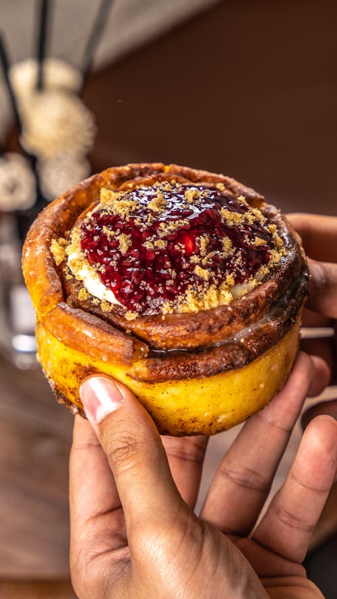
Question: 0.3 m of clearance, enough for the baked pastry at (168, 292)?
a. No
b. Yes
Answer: b

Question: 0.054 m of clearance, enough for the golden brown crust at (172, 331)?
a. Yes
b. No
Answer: b

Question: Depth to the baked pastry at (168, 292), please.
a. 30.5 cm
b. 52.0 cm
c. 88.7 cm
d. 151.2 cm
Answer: a

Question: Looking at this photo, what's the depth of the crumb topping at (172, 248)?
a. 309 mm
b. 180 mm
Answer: a

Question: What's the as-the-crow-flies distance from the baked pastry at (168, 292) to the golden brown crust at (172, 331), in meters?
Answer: 0.013 m

